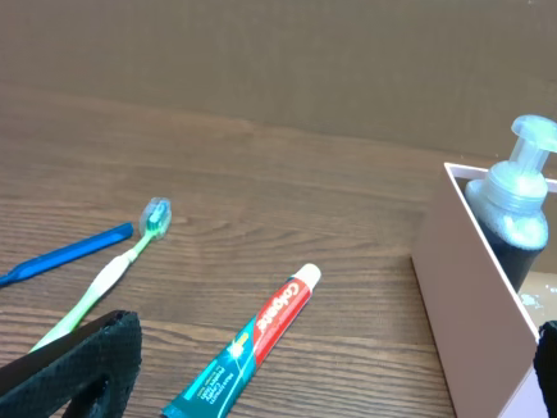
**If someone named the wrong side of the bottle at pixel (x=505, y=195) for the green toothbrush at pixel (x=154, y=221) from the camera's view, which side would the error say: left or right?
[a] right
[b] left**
[a] right

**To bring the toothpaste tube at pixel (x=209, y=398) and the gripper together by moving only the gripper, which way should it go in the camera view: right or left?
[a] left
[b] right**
[a] left

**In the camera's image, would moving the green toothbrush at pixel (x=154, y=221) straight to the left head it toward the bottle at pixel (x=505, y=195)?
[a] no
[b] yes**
[a] no

